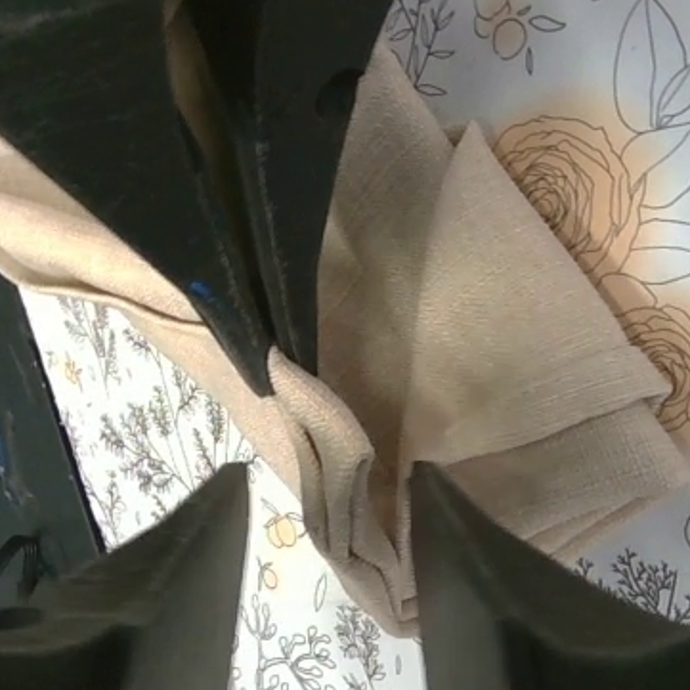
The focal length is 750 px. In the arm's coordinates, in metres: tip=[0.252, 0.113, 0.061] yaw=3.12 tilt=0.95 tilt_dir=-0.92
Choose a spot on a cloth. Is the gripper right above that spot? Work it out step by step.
Cloth: pixel (473, 356)
Spot straight below the gripper: (328, 481)
Error right in the image ~ 0.010 m
Error up in the image ~ 0.021 m
Image right, in the arm's axes = (cos(yaw), sin(yaw)) = (cos(3.12), sin(3.12)) = (-1.000, 0.022)
Image up, in the arm's axes = (-sin(yaw), cos(yaw)) = (-0.022, -1.000)
Move = error right * image right + error up * image up = 0.010 * (-1.000, 0.022) + 0.021 * (-0.022, -1.000) = (-0.010, -0.021) m
New position = tip + move = (0.252, 0.113) + (-0.010, -0.021) = (0.242, 0.092) m
Distance to move = sqrt((-0.010)**2 + (-0.021)**2) = 0.023 m
Lined up (within 0.02 m)? 0.023 >= 0.02, so no
